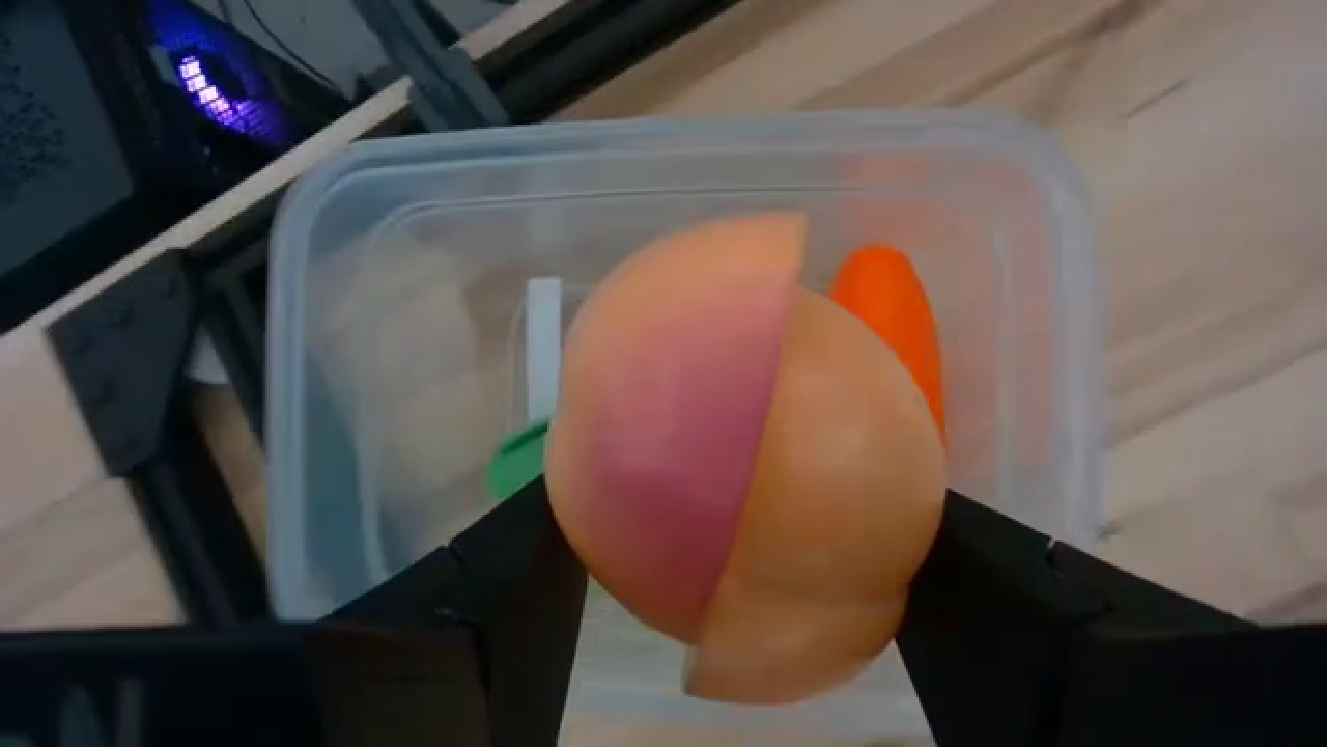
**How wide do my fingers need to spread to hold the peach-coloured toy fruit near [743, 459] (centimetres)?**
Looks like 4.6 centimetres.

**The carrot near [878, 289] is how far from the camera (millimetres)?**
Close to 186 millimetres.

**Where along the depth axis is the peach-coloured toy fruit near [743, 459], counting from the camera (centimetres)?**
7.3 centimetres, roughly.

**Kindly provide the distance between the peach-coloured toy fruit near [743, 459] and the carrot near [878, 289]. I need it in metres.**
Straight line: 0.128 metres.

